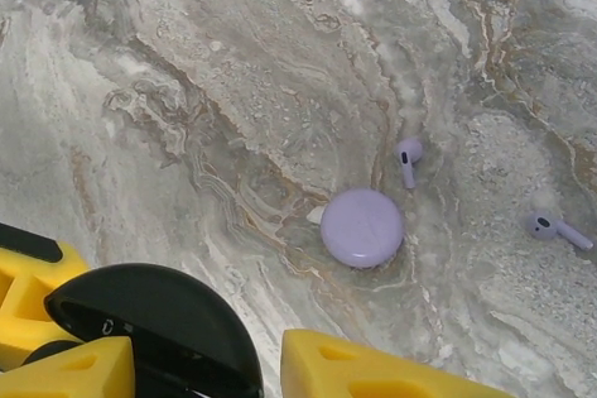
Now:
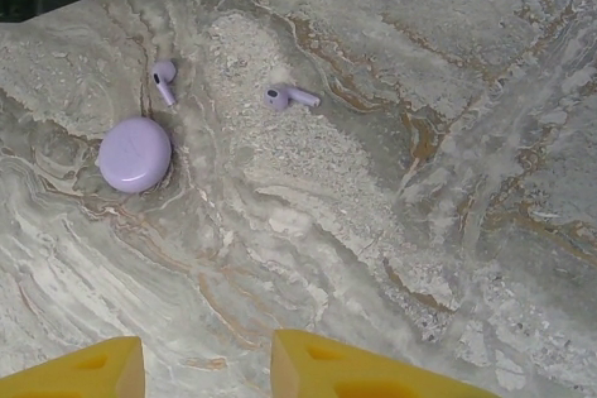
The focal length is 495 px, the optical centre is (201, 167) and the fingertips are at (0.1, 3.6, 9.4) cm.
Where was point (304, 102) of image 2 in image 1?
[573, 241]
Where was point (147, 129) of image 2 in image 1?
[386, 209]
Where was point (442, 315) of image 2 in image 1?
out of view
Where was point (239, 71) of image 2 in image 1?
[495, 179]
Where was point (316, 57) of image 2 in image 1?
[594, 196]
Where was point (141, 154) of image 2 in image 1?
[375, 233]
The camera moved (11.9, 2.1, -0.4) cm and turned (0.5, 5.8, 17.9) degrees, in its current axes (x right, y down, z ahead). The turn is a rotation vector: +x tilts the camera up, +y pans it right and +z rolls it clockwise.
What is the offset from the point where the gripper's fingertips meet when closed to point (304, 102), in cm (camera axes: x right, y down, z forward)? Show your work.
Match in image 1: (573, 241)
Lens distortion: small
With the camera's turn undone = (573, 241) rotated by (-0.5, -5.8, -17.9) degrees = (505, 138)
Disparity in x = 505 - 304 = 201 px
Pixels from centre = 505 - 201 = 304 px
Depth = (focal length * move right - pixels from centre * move ahead) / disparity = (495 * 11.9 - 304 * (-0.4)) / 201 = (5890.5 - (-121.6)) / 201 = 6012.1 / 201 = 29.9 cm
Right of the camera = (x - centre x) * depth / focal length = (304 - 201) * 29.9 / 495 = 6.2 cm
Down from the camera = (y - centre y) * depth / focal length = (102 - 167) * 29.9 / 495 = -3.9 cm
From the fingertips = (right, down, depth) - fingertips = (6.2, -3.9, 29.9) - (0.1, 3.6, 9.4) = (6.1, -7.5, 20.5) cm
Would closing now pinch that exact spot? no
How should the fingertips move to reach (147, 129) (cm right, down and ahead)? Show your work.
Match in image 1: (386, 209)
Lens distortion: small
With the camera's turn undone = (386, 209) rotated by (-0.5, -5.8, -17.9) degrees = (336, 162)
Disparity in x = 336 - 147 = 189 px
Pixels from centre = 336 - 201 = 135 px
Depth = (focal length * move right - pixels from centre * move ahead) / disparity = (495 * 11.9 - 135 * (-0.4)) / 189 = (5890.5 - (-54)) / 189 = 5944.5 / 189 = 31.5 cm
Right of the camera = (x - centre x) * depth / focal length = (147 - 201) * 31.5 / 495 = -3.4 cm
Down from the camera = (y - centre y) * depth / focal length = (129 - 167) * 31.5 / 495 = -2.4 cm
From the fingertips = (right, down, depth) - fingertips = (-3.4, -2.4, 31.5) - (0.1, 3.6, 9.4) = (-3.5, -6.0, 22.1) cm
Would closing now pinch that exact spot? no
